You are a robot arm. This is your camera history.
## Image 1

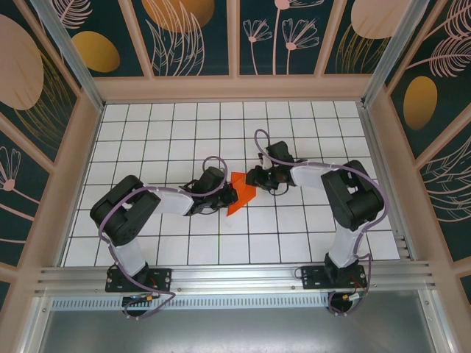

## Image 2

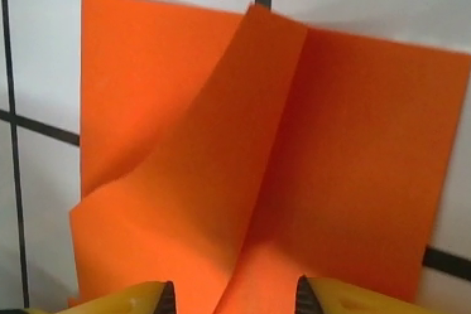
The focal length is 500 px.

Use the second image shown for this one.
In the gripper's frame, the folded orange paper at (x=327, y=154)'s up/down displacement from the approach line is 2.5 cm up.
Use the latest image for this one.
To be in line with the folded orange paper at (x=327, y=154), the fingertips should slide 1.7 cm to the right.
